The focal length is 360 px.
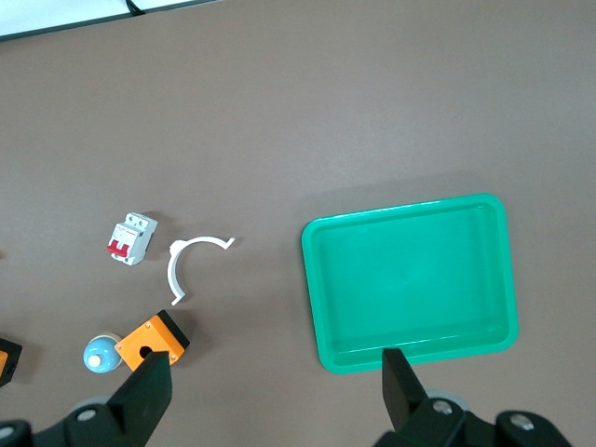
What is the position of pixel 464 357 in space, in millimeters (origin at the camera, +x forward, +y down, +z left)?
(626, 231, -287)

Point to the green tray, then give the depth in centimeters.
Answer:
(412, 284), 61.7 centimeters

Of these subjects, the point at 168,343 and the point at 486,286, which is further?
the point at 486,286

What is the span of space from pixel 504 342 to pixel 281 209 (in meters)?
0.434

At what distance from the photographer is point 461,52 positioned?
58.8 cm

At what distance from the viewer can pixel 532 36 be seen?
58.4 centimetres

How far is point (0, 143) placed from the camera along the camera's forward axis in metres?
0.612

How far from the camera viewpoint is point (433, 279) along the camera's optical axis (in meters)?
0.616

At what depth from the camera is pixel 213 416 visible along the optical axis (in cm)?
64.3

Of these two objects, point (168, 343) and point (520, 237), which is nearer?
point (168, 343)

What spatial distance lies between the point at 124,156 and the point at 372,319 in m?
0.508

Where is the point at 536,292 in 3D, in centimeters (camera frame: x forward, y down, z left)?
(61.6, 11.7, -40.8)

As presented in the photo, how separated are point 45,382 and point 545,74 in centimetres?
101.5

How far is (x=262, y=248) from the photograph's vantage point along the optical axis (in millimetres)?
618

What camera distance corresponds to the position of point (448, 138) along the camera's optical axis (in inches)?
23.58

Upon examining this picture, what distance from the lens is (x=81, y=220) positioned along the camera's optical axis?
2.035 ft

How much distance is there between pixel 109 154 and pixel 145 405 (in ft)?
1.925
